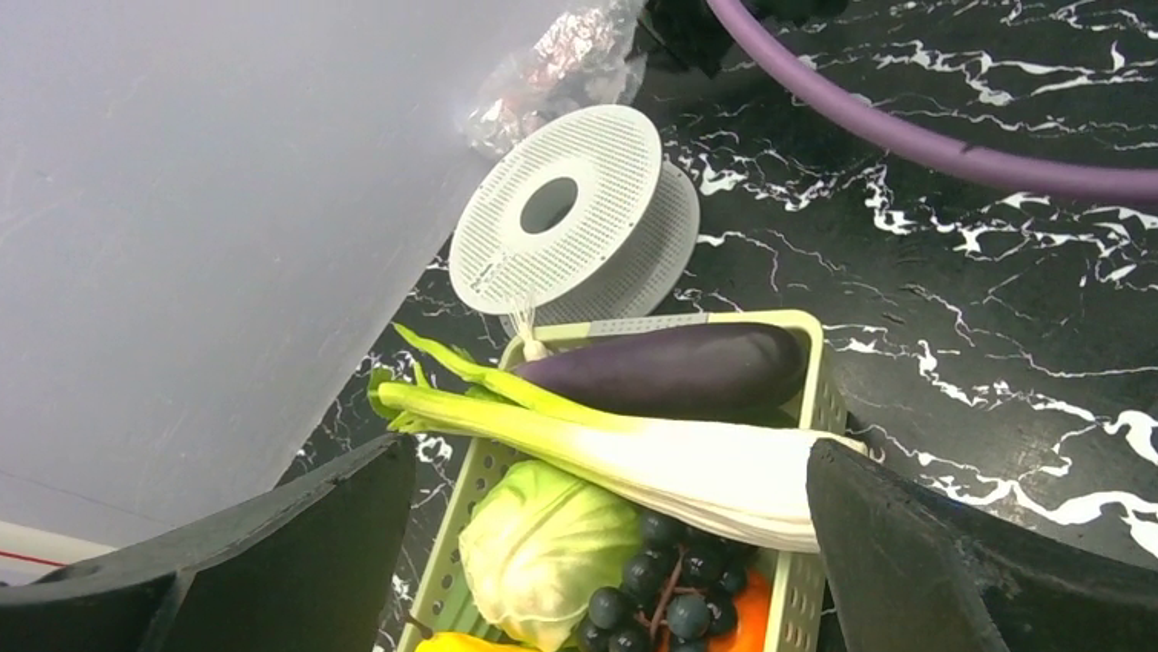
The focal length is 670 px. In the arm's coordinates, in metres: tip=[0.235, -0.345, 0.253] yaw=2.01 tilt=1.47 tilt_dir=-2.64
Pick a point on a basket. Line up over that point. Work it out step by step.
Basket: at (795, 571)
Where the gripper would land: (858, 642)
Offset right in the image ≈ -0.007 m
Offset up in the image ≈ 0.018 m
Image right, in the arm's axes = (cos(yaw), sin(yaw)) = (cos(2.01), sin(2.01)) = (-0.425, 0.905)
Image up, in the arm's axes = (-sin(yaw), cos(yaw)) = (-0.905, -0.425)
Move = offset right · image right + offset up · image up = -0.007 · (-0.425, 0.905) + 0.018 · (-0.905, -0.425) = (-0.013, -0.014) m
Goal = tip + move = (0.235, -0.345) + (-0.013, -0.014) = (0.222, -0.359) m
Distance to move = √((-0.013)² + (-0.014)²) = 0.019 m
Lined up to begin with (within 0.02 m)? 0.019 < 0.02, so yes
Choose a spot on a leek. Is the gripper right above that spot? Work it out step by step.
Leek: at (713, 474)
Where the gripper would land: (858, 642)
Offset right in the image ≈ -0.013 m
Offset up in the image ≈ 0.037 m
Image right, in the arm's axes = (cos(yaw), sin(yaw)) = (cos(2.01), sin(2.01)) = (-0.425, 0.905)
Image up, in the arm's axes = (-sin(yaw), cos(yaw)) = (-0.905, -0.425)
Move = offset right · image right + offset up · image up = -0.013 · (-0.425, 0.905) + 0.037 · (-0.905, -0.425) = (-0.028, -0.027) m
Goal = tip + move = (0.235, -0.345) + (-0.028, -0.027) = (0.207, -0.372) m
Distance to move = √((-0.028)² + (-0.027)²) = 0.039 m
Lined up (within 0.02 m)? 0.039 ≥ 0.02, so no
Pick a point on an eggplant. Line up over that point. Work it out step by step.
Eggplant: at (690, 372)
Where the gripper would land: (858, 642)
Offset right in the image ≈ -0.037 m
Offset up in the image ≈ 0.112 m
Image right, in the arm's axes = (cos(yaw), sin(yaw)) = (cos(2.01), sin(2.01)) = (-0.425, 0.905)
Image up, in the arm's axes = (-sin(yaw), cos(yaw)) = (-0.905, -0.425)
Move = offset right · image right + offset up · image up = -0.037 · (-0.425, 0.905) + 0.112 · (-0.905, -0.425) = (-0.086, -0.081) m
Goal = tip + move = (0.235, -0.345) + (-0.086, -0.081) = (0.149, -0.426) m
Distance to move = √((-0.086)² + (-0.081)²) = 0.118 m
Lined up to begin with (within 0.02 m)? 0.118 ≥ 0.02, so no
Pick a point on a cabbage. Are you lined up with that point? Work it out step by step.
Cabbage: at (551, 533)
Where the gripper would land: (858, 642)
Offset right in the image ≈ -0.103 m
Offset up in the image ≈ 0.037 m
Image right, in the arm's axes = (cos(yaw), sin(yaw)) = (cos(2.01), sin(2.01)) = (-0.425, 0.905)
Image up, in the arm's axes = (-sin(yaw), cos(yaw)) = (-0.905, -0.425)
Move = offset right · image right + offset up · image up = -0.103 · (-0.425, 0.905) + 0.037 · (-0.905, -0.425) = (0.010, -0.109) m
Goal = tip + move = (0.235, -0.345) + (0.010, -0.109) = (0.245, -0.454) m
Distance to move = √(0.010² + (-0.109)²) = 0.109 m
Lined up (within 0.02 m)? 0.109 ≥ 0.02, so no
